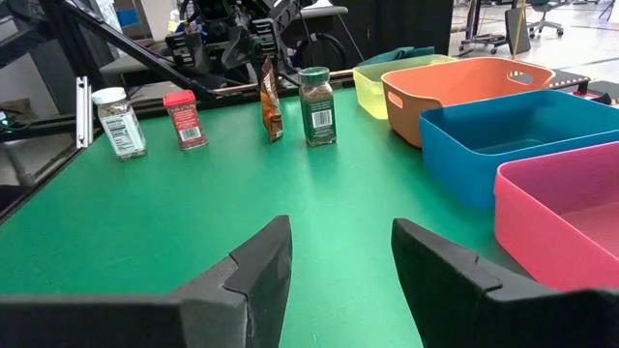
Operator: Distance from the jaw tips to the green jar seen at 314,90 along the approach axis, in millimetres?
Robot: 351 mm.
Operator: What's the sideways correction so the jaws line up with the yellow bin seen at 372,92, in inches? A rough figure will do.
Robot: Right 3 in.
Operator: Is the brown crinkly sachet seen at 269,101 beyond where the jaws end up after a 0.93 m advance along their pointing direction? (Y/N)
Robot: N.
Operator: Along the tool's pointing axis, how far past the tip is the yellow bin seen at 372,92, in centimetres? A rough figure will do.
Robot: 44 cm.
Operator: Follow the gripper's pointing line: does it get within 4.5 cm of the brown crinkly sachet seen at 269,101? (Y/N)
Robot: N.
